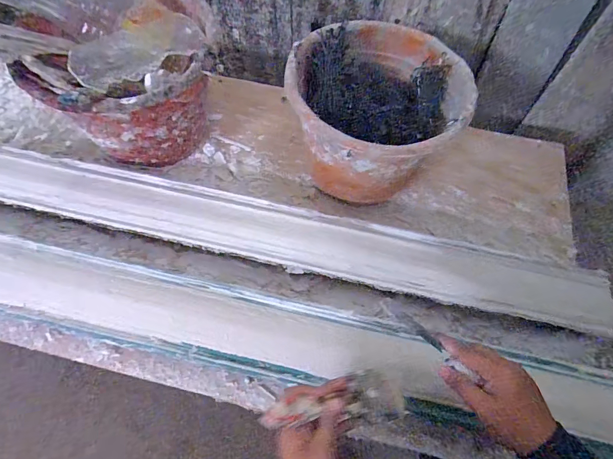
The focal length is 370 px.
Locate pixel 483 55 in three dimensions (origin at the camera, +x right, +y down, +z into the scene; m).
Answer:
(0.395, -0.389, 0.816)

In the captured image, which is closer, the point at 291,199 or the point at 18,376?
the point at 291,199

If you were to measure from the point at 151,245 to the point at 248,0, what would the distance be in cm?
86.6

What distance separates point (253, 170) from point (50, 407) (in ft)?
3.884

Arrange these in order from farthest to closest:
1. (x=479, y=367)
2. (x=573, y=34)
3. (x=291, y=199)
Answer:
(x=573, y=34)
(x=291, y=199)
(x=479, y=367)

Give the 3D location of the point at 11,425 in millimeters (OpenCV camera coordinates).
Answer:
(-984, 655, 1218)

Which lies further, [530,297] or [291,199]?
[291,199]

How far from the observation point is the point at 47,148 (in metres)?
0.667

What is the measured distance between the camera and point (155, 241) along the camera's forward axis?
1.951 ft

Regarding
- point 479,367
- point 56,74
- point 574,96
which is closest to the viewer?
point 479,367

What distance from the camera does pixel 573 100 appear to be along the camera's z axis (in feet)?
2.753

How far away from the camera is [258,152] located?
2.281ft

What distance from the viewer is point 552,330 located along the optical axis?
1.723ft

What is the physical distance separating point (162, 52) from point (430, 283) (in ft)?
1.698

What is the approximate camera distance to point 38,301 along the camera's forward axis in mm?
494

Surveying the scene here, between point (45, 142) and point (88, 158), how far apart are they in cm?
8.9

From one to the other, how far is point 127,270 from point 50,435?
3.601 feet

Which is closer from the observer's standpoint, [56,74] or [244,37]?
[56,74]

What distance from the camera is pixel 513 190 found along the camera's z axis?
2.320 ft

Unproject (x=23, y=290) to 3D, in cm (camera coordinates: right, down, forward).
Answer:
(-38.4, 8.3, 49.5)

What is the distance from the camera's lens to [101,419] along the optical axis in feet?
3.956

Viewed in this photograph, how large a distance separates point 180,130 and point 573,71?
2.734ft

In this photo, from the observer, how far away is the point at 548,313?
1.713 ft
